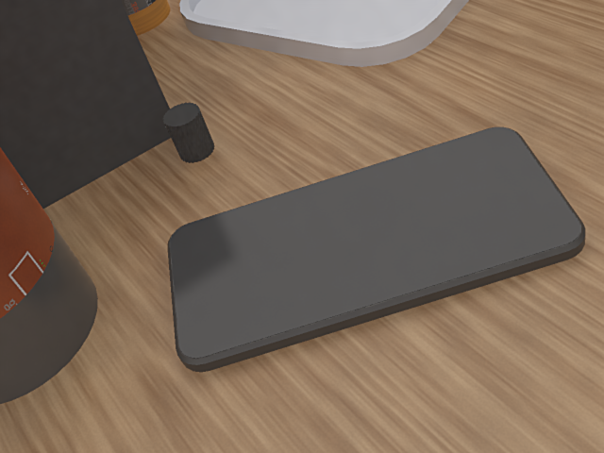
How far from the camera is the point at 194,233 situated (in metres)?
0.311

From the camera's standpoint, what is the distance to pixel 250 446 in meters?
0.243

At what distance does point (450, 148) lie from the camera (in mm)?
310

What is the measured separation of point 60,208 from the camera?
360 millimetres

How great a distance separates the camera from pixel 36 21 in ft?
1.022

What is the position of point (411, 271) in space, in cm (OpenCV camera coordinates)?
(4.1, 1.7, 26.8)

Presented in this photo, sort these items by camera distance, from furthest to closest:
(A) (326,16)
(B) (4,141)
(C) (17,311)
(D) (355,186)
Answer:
(A) (326,16)
(B) (4,141)
(D) (355,186)
(C) (17,311)

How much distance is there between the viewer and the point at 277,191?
33.0 cm

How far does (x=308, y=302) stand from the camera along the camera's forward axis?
0.270 metres

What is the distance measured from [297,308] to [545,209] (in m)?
0.102

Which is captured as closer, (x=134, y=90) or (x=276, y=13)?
(x=134, y=90)

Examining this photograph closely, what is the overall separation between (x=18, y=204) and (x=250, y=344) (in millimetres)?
98

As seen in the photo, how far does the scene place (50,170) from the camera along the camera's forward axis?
353 millimetres

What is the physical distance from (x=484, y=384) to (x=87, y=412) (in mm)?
146

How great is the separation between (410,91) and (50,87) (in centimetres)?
17.4

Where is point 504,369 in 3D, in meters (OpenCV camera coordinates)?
(0.068, 0.048, 0.241)

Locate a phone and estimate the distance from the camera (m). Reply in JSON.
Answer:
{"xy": [365, 246], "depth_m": 0.282}

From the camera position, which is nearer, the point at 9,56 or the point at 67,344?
the point at 67,344
